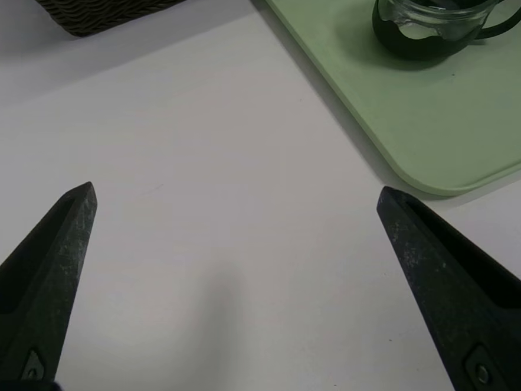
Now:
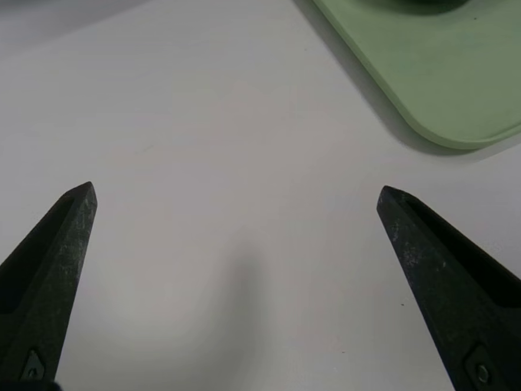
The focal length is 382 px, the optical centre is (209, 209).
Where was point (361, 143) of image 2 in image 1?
[351, 187]
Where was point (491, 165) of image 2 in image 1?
[468, 210]
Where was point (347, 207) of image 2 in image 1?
[337, 246]
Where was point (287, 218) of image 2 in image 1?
[281, 255]
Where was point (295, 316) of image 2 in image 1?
[288, 348]
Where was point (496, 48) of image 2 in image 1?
[472, 103]
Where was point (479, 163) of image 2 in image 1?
[457, 208]
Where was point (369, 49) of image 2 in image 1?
[358, 100]
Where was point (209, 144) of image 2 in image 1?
[211, 184]
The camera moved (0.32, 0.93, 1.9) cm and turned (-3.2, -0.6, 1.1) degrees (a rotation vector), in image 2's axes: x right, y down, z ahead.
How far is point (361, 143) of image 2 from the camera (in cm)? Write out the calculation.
Same point in image 1: (351, 187)
Lens distortion: small
Without the rotation = (351, 187) rotated by (3.2, 0.6, -1.1) degrees = (356, 163)
Shift in y = 163 - 143 = 20 px
Pixels from centre = 163 - 209 = -46 px
Depth = (focal length * move down - pixels from centre * move ahead) / shift = (382 * 0.93 - (-46) * 1.9) / 20 = (355.26 - (-87.4)) / 20 = 442.66 / 20 = 22.1 cm
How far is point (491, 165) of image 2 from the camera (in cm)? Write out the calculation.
Same point in image 1: (468, 210)
Lens distortion: small
Without the rotation = (468, 210) rotated by (3.2, 0.6, -1.1) degrees = (474, 184)
Shift in y = 184 - 165 = 19 px
Pixels from centre = 184 - 209 = -25 px
Depth = (focal length * move down - pixels from centre * move ahead) / shift = (382 * 0.93 - (-25) * 1.9) / 19 = (355.26 - (-47.5)) / 19 = 402.76 / 19 = 21.2 cm
